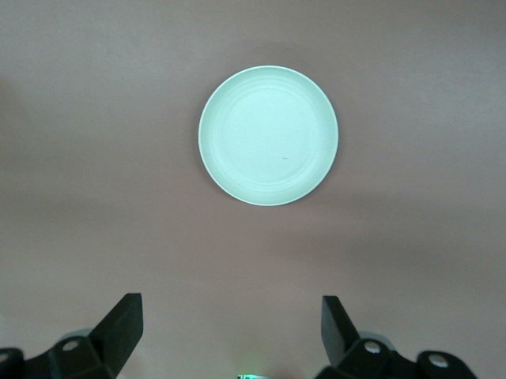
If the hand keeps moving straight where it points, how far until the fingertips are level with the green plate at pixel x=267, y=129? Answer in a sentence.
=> In the pointing direction, the distance still to close between the jaws and the green plate at pixel x=267, y=129 is 36.5 cm.
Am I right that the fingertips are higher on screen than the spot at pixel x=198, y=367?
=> Yes.
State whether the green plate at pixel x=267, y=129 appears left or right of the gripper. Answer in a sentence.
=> The lateral correction needed for the green plate at pixel x=267, y=129 is to the right.
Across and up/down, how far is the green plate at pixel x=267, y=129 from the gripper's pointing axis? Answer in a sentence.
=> The sideways and vertical offset from the gripper's axis to the green plate at pixel x=267, y=129 is 3.5 cm to the right and 12.0 cm up.
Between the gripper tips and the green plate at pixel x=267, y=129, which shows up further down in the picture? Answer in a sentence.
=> In the picture, the gripper tips appear further down.
